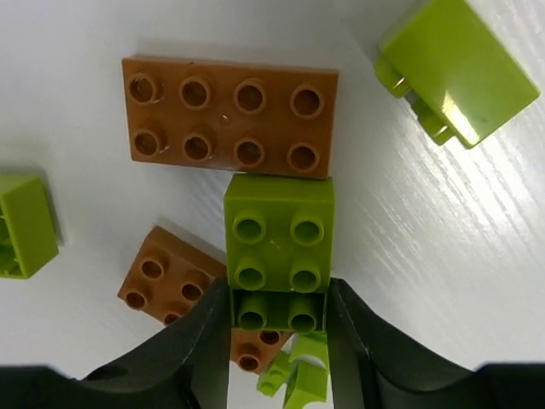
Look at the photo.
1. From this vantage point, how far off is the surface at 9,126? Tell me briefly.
15.5 centimeters.
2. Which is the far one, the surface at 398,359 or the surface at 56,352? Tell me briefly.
That's the surface at 56,352.
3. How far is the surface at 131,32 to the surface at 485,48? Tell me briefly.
Best guess: 9.9 centimeters.
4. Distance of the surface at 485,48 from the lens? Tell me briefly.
About 9.3 centimeters from the camera.
